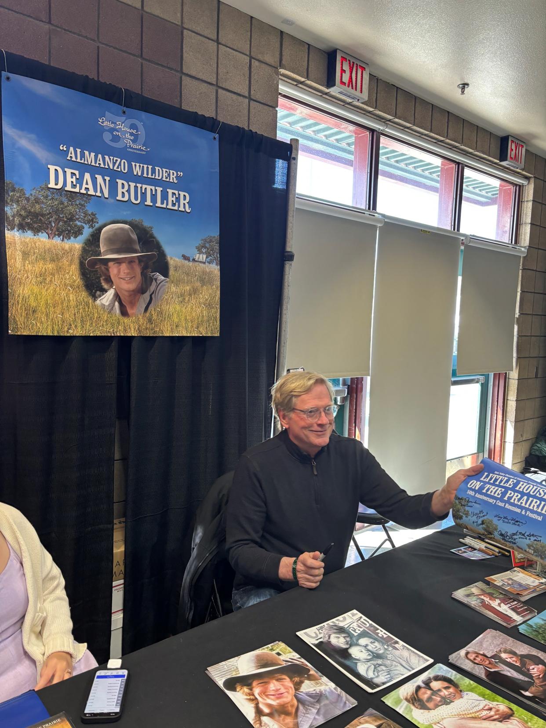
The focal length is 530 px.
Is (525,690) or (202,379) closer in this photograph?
(525,690)

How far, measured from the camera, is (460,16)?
2.37 m

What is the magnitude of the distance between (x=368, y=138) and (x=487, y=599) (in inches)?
108

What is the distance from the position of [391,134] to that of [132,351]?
2257 mm

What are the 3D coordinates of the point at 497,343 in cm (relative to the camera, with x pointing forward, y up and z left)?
(413, 16, -177)

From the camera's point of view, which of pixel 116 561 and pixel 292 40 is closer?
pixel 116 561

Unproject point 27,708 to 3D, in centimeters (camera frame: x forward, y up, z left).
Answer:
(96, -63, 45)

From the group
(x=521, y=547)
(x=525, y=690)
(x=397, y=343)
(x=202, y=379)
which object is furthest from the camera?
(x=397, y=343)

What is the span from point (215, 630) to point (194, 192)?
5.47 ft

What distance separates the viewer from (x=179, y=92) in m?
2.27

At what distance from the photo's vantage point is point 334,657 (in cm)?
111

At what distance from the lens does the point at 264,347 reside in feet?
8.11

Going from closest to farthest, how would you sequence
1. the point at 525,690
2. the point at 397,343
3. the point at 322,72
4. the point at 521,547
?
the point at 525,690 → the point at 521,547 → the point at 322,72 → the point at 397,343

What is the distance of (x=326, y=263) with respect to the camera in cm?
296

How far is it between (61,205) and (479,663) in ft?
6.06

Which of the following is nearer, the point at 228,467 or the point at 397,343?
the point at 228,467

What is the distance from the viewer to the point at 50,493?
195cm

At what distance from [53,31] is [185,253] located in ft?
3.00

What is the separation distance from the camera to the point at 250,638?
3.84 ft

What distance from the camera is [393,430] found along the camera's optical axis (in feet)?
11.3

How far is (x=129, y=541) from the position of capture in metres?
2.12

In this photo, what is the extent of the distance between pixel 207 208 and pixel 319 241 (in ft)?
2.83

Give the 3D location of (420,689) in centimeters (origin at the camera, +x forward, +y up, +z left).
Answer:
(102, -63, -29)
